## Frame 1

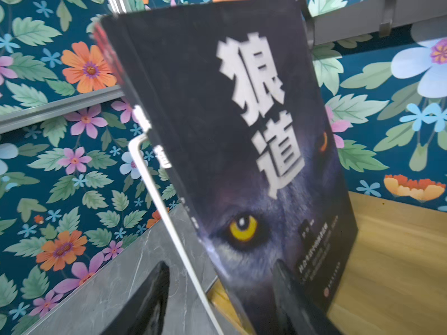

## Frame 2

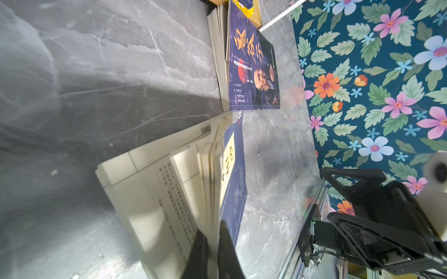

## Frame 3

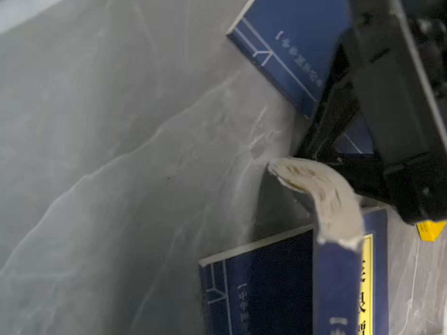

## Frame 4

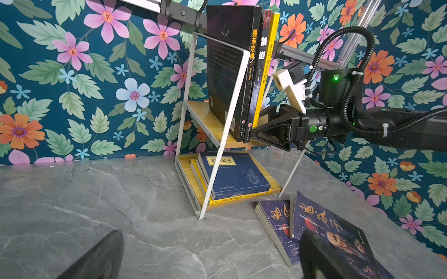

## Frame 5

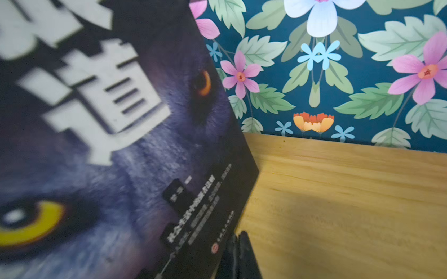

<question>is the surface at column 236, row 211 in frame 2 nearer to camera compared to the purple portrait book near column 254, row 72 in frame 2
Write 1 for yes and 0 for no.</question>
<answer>1</answer>
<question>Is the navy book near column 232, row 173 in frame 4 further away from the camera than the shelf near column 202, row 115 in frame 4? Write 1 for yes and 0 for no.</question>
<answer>1</answer>
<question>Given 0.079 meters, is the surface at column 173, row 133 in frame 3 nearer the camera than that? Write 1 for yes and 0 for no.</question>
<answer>0</answer>
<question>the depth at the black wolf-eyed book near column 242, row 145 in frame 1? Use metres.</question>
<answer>0.110 meters, roughly.</answer>
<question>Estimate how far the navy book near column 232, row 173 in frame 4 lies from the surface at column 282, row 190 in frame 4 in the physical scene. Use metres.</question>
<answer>About 0.187 meters.</answer>
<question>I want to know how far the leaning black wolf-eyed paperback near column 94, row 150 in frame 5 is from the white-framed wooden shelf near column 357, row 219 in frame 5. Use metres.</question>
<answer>Estimated: 0.177 meters.</answer>
